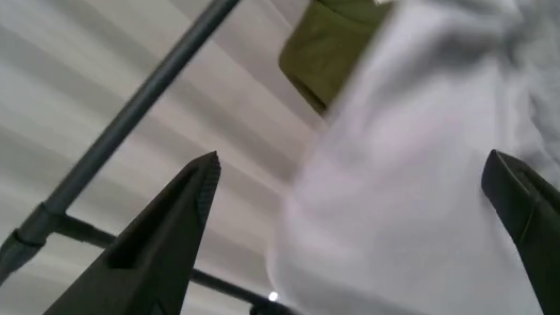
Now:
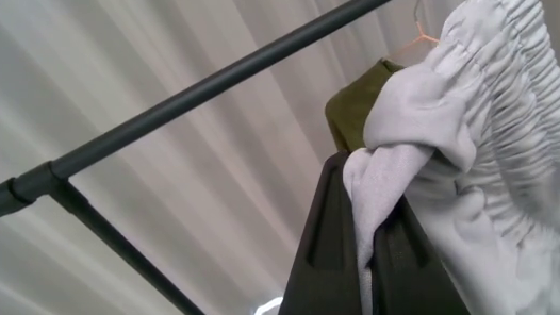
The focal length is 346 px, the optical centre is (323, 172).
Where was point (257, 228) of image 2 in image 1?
[260, 197]
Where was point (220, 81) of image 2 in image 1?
[167, 73]
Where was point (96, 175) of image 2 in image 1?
[91, 199]
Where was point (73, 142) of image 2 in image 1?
[56, 178]
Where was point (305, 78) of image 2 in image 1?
[252, 38]
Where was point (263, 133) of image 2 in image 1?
[232, 107]
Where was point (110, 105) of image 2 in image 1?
[75, 131]
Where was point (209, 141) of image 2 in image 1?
[183, 132]
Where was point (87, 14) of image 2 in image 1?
[10, 47]
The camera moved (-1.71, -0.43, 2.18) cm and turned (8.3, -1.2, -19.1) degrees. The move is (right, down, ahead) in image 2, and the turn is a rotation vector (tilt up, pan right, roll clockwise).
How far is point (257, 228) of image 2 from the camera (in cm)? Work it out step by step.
Same point in image 1: (260, 197)
Lens distortion: small
Corrected for the turn = (260, 197) rotated by (-8.3, 1.2, 19.1) degrees = (253, 226)
Parallax in x = 253 − 257 = -4 px, too small to triangulate
Estimated depth ≈ 136.5 cm
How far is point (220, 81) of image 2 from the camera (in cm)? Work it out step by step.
Same point in image 1: (167, 73)
Lens distortion: small
Corrected for the turn = (167, 73) rotated by (-8.3, 1.2, 19.1) degrees = (212, 83)
Parallax in x = 212 − 220 = -8 px, too small to triangulate
Estimated depth ≈ 41.9 cm
